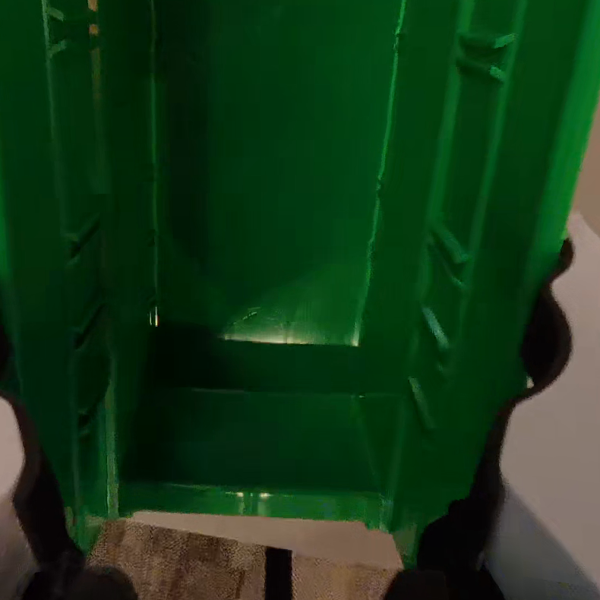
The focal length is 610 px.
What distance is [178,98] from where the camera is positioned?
17.7 centimetres

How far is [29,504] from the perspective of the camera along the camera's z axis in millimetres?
69

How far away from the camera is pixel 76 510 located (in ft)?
0.502

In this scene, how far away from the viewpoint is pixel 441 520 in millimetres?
158

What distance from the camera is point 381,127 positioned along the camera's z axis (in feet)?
0.604

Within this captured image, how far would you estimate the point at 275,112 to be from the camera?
181 mm
